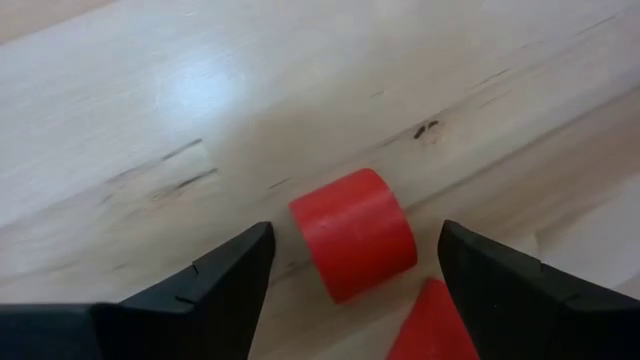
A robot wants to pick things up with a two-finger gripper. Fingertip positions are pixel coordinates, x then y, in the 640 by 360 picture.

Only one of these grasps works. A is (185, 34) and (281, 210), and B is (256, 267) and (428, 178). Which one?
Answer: B

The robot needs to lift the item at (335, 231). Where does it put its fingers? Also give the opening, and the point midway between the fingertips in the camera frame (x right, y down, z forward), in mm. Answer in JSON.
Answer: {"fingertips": [[274, 265], [418, 196]], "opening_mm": 52, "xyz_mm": [8, 15, 105]}

